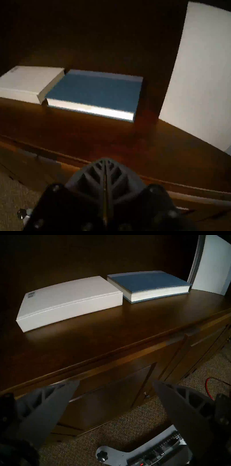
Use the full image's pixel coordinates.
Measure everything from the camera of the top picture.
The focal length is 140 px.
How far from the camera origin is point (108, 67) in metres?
0.428

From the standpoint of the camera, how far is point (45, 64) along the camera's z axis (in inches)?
18.64

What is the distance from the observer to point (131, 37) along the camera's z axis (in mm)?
352

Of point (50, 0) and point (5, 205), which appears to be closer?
point (50, 0)

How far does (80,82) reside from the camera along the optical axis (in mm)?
398

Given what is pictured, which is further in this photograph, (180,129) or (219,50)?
(180,129)

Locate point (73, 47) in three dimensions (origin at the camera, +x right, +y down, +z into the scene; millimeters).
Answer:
(-125, -206, 407)

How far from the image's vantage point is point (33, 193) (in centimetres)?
87.4

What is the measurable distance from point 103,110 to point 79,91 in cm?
9.4

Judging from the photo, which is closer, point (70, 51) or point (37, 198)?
point (70, 51)

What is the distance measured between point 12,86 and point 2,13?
0.256 meters

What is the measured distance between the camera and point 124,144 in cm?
28.9

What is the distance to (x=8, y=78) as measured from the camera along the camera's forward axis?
0.434 meters

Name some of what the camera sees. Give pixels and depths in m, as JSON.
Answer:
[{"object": "larger book", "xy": [221, 76], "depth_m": 0.207}]

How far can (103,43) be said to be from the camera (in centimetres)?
37.9

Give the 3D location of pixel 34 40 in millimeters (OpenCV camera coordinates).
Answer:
(-262, -248, 415)

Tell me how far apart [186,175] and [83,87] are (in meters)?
0.322

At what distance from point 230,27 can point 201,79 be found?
9.3 centimetres
